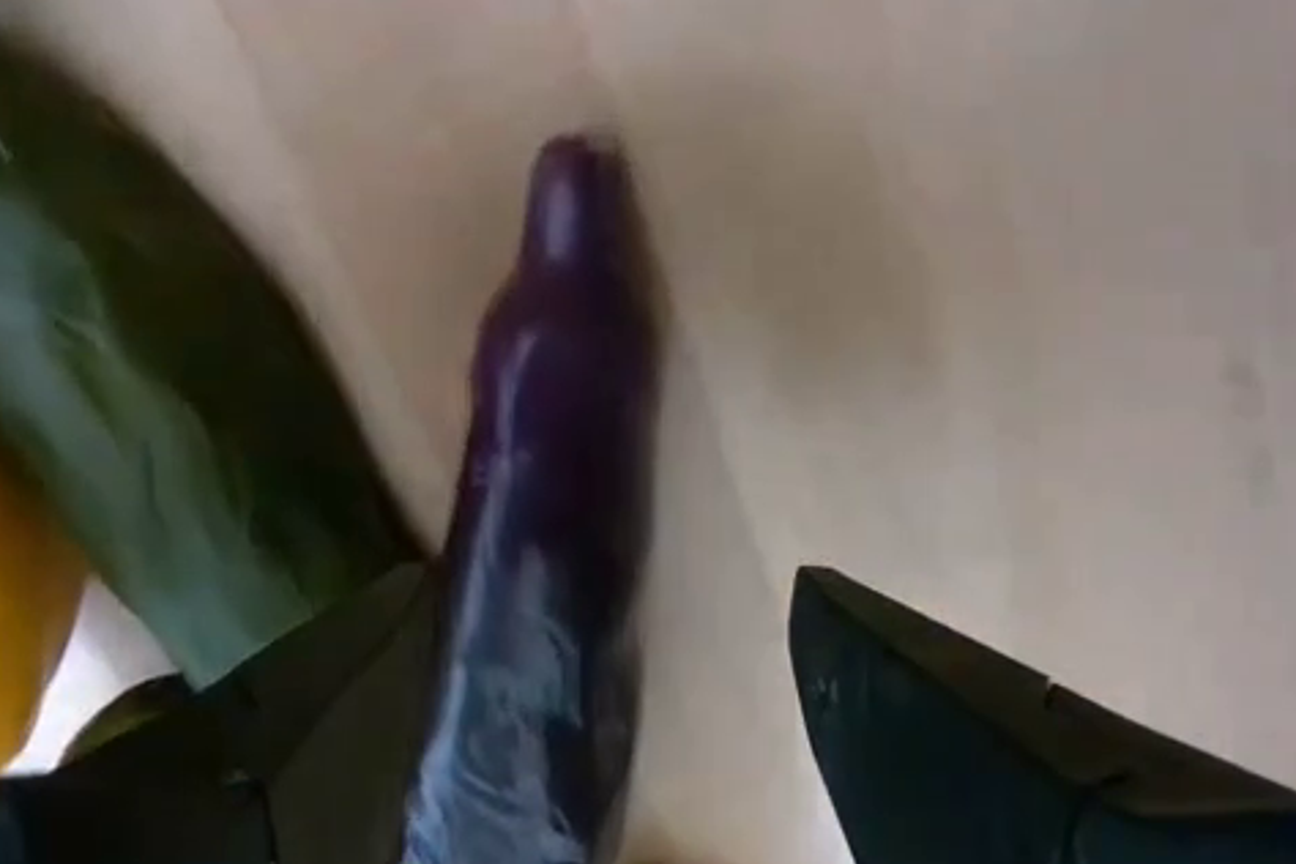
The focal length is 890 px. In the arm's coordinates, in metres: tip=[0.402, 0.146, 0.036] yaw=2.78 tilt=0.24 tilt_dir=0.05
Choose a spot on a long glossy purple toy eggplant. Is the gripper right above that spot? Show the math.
Long glossy purple toy eggplant: at (540, 515)
Where the gripper would land: (648, 498)
Gap right in the picture ≈ -0.014 m
Gap up in the picture ≈ 0.000 m
Picture right, in the arm's axes = (cos(yaw), sin(yaw)) = (cos(2.78), sin(2.78)) = (-0.935, 0.354)
Picture up, in the arm's axes = (-sin(yaw), cos(yaw)) = (-0.354, -0.935)
Move = gap right × picture right + gap up × picture up = -0.014 × (-0.935, 0.354) + 0.000 × (-0.354, -0.935) = (0.013, -0.005) m
New position = tip + move = (0.402, 0.146) + (0.013, -0.005) = (0.415, 0.141) m
Distance to move = √(0.013² + (-0.005)²) = 0.014 m
Lined up (within 0.02 m)? 0.014 < 0.02, so yes
